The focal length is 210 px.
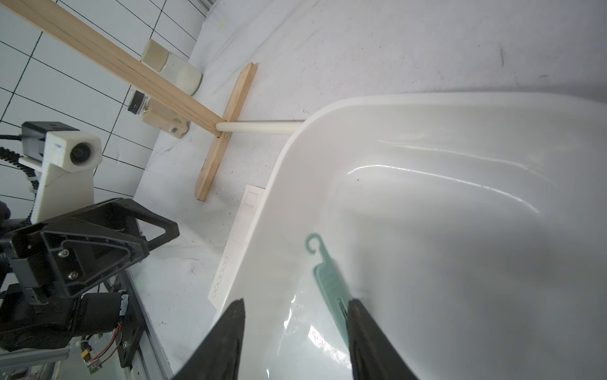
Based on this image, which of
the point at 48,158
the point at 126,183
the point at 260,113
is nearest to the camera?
the point at 48,158

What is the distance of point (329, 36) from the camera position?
0.841 ft

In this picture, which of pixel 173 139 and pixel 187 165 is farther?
pixel 173 139

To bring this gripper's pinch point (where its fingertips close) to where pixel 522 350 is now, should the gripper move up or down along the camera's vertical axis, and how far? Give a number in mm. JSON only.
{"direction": "down", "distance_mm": 19}

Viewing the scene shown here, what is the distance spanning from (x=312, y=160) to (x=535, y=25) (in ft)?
0.523

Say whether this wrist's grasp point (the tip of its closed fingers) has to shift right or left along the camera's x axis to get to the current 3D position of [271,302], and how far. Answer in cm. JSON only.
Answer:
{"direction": "left", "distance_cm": 2.0}

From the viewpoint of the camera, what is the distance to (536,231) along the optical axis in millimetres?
104

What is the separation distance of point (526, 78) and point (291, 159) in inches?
5.97

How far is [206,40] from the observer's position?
585 mm

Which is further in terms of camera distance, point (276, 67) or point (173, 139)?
point (173, 139)

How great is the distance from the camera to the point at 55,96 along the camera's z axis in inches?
19.60

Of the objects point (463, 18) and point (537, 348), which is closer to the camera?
point (537, 348)

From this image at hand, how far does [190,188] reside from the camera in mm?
386

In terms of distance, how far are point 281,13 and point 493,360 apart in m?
0.444

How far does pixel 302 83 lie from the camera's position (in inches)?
10.45

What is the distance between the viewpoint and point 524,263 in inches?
4.13

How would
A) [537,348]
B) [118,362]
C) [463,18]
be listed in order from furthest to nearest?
1. [118,362]
2. [463,18]
3. [537,348]

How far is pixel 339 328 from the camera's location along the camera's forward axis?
0.153 meters

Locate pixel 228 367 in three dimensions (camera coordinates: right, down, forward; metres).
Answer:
(-0.021, 0.052, 0.067)

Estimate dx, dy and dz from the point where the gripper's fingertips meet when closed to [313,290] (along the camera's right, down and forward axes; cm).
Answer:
(1.5, 2.7, 8.0)

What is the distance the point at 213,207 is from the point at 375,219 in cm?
24.3

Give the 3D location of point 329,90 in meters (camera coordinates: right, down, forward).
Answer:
(0.038, -0.101, 0.231)

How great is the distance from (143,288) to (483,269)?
0.496 meters

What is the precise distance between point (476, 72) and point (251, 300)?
0.721ft

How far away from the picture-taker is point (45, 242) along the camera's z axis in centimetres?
17.8

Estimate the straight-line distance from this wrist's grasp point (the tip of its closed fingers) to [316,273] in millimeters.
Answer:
79

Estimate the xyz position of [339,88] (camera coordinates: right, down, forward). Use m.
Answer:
(0.047, -0.100, 0.223)
